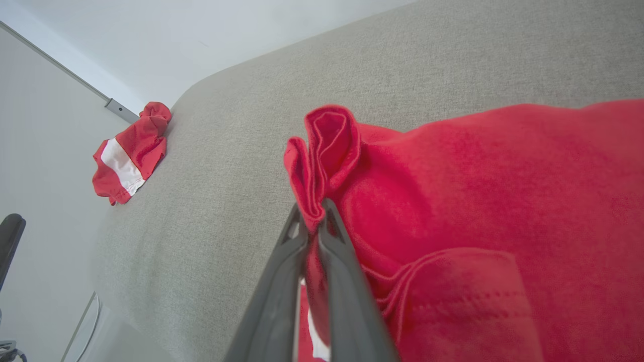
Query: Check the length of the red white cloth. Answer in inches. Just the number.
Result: 8.5
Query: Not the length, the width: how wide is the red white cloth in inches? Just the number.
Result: 3.4
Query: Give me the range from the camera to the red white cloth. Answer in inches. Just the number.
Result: 16.8
